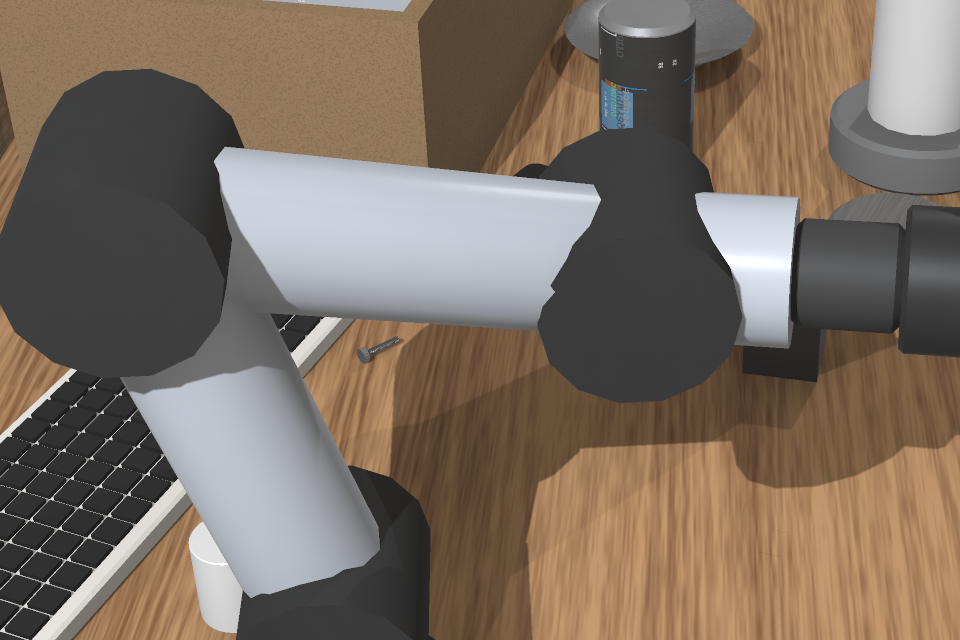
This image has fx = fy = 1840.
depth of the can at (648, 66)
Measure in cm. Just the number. 123.2
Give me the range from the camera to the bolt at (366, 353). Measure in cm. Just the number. 112.6
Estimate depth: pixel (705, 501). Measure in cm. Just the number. 101.0
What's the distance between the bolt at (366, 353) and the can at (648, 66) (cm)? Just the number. 28.4
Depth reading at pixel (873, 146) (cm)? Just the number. 125.6
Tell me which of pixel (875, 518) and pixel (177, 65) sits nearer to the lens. pixel (875, 518)
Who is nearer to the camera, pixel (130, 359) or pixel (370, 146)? pixel (130, 359)
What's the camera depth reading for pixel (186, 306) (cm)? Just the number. 67.6
